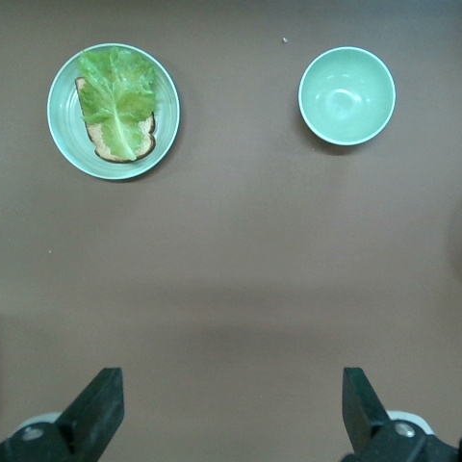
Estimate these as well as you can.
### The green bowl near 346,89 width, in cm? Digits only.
13.6

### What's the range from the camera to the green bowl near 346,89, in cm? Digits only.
55.1

